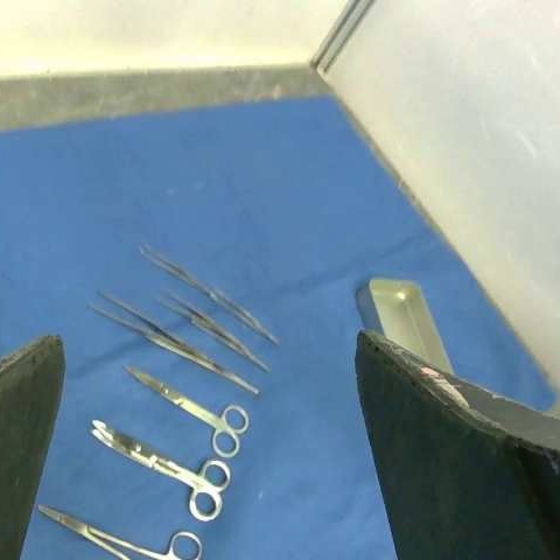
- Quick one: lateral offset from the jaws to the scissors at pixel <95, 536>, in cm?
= 9.4 left
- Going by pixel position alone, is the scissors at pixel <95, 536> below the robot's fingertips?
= yes
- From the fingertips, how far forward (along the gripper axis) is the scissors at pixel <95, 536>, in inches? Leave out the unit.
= 0.7
